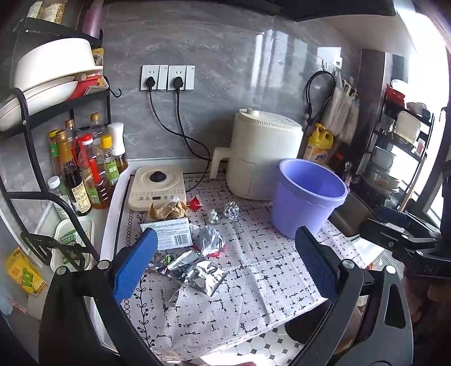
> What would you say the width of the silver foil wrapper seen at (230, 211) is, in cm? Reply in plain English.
4.5cm wide.
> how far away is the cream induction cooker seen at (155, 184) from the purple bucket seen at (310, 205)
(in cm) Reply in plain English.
Roughly 43.7cm in a straight line.
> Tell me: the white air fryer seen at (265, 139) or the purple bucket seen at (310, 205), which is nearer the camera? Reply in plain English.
Pretty sure it's the purple bucket.
